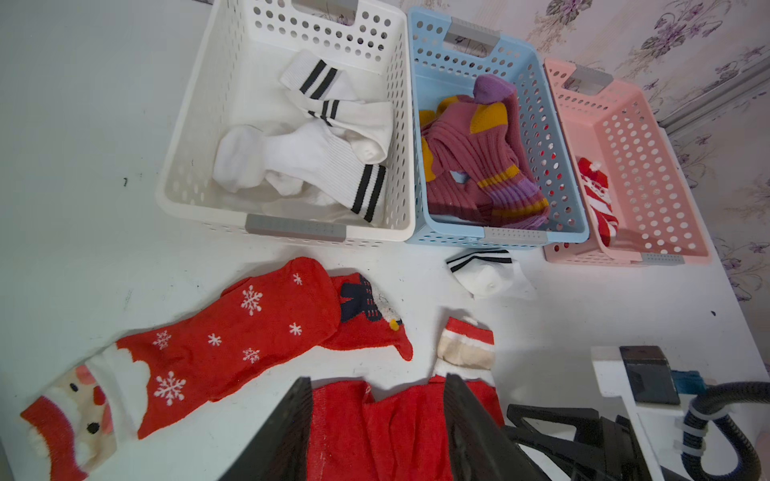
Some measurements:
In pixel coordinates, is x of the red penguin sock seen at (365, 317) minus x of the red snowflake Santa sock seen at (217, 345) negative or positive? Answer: positive
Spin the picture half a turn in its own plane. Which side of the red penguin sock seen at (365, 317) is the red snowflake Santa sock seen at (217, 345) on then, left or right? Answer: right
